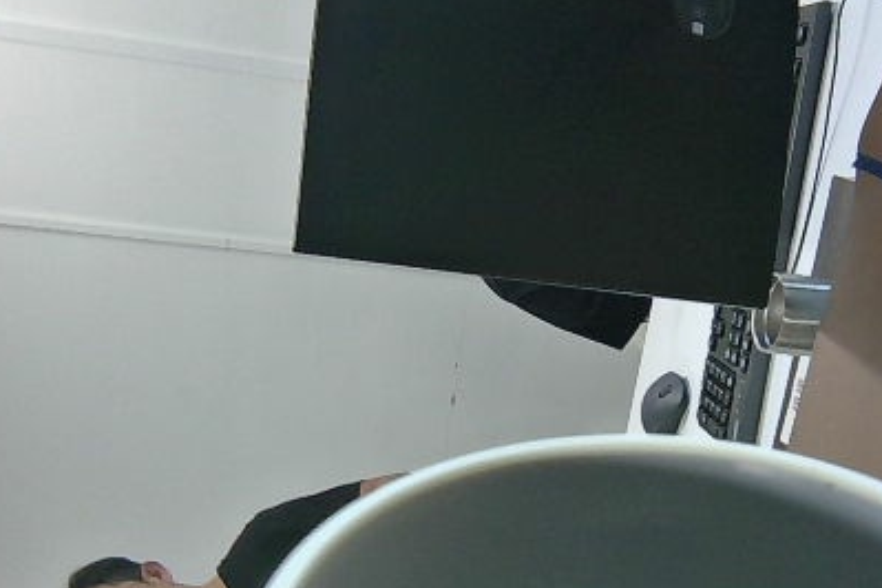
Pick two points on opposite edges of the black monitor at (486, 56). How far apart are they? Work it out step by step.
True span ≈ 31.5 cm
Opposite edges: (314, 40), (791, 86)
Apparent span = √((791 − 314)² + (86 − 40)²) = 479 px
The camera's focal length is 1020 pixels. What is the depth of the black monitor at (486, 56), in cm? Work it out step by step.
Depth = focal length × true span / apparent span = 1020 × 31.5 / 479 = 67.1 cm
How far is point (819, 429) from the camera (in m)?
0.675
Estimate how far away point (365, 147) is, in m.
0.628
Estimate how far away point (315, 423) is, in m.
2.693
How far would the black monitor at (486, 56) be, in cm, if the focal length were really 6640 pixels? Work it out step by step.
Depth = focal length × true span / apparent span = 6640 × 31.5 / 479 = 436.7 cm
